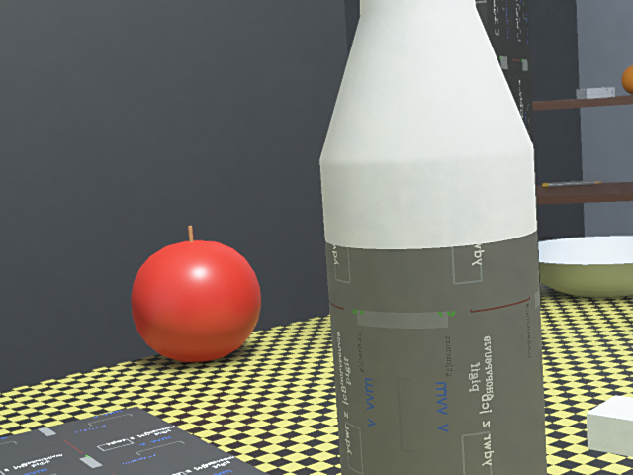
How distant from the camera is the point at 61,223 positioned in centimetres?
96.2

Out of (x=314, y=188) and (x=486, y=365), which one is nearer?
(x=486, y=365)

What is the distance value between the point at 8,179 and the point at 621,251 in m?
0.54

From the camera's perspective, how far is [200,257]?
24.01 inches

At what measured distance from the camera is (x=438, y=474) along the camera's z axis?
0.883 ft

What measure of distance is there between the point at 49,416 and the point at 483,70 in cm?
35.7

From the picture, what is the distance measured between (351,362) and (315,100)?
2.905 feet

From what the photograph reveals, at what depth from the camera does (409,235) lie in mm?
262

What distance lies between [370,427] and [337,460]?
0.17m

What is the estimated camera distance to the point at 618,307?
2.321 feet

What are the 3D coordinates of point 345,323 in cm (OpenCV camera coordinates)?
(0.8, 2.4, 27.9)

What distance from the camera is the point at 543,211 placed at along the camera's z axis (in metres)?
4.88

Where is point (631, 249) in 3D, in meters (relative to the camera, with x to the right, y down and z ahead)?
(0.254, 0.010, 0.818)

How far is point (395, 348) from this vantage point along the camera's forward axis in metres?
0.27

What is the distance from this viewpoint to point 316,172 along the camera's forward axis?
1.15 m

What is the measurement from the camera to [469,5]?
0.27 meters

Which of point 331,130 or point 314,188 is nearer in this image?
point 331,130

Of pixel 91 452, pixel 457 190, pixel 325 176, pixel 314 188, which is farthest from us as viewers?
pixel 314 188

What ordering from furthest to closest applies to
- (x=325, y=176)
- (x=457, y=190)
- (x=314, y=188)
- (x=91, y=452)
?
(x=314, y=188), (x=91, y=452), (x=325, y=176), (x=457, y=190)

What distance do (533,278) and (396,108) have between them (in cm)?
6.1

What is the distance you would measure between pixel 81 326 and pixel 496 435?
0.76m

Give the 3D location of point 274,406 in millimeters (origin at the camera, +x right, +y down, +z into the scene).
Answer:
(-22, 88, 529)

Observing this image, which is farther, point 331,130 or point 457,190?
point 331,130
